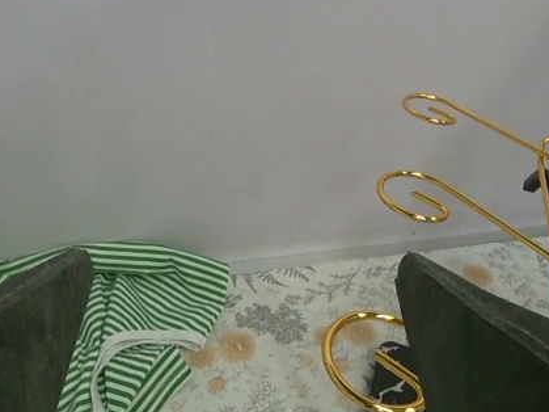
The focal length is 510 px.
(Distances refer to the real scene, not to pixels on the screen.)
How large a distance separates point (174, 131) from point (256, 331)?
0.799 feet

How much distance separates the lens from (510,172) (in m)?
0.740

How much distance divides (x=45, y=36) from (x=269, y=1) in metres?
0.206

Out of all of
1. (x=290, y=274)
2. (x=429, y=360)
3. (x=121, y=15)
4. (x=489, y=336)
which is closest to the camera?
(x=489, y=336)

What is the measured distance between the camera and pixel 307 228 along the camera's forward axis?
690mm

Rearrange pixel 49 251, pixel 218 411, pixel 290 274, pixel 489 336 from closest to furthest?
pixel 489 336
pixel 218 411
pixel 49 251
pixel 290 274

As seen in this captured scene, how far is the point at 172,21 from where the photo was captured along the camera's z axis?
1.514 ft

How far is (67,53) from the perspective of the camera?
0.450 meters

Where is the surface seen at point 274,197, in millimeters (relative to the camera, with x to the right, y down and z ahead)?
(-1, -11, 638)

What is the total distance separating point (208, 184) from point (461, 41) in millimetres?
326

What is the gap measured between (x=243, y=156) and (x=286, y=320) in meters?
0.200

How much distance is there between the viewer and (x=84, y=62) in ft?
1.509

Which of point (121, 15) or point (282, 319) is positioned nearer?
point (121, 15)

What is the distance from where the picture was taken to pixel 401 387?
20.91 inches

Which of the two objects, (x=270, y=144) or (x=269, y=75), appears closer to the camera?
(x=269, y=75)

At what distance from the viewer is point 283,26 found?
0.497m

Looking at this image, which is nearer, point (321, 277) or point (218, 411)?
point (218, 411)

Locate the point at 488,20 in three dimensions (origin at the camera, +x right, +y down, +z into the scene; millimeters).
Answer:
(234, -204, 564)

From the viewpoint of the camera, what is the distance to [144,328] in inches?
21.64

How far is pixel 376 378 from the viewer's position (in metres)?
0.538

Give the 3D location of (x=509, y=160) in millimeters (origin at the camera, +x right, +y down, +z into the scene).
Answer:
(328, -63, 724)

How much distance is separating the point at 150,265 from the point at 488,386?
1.777 ft

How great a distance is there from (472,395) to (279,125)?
0.487 metres
